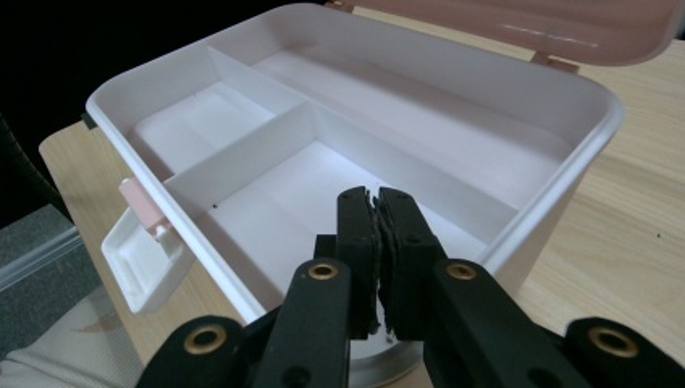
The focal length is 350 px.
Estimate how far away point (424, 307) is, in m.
0.069
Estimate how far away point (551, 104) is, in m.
0.156
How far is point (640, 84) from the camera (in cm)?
35.2
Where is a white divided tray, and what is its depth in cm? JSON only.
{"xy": [241, 160], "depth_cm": 15.1}
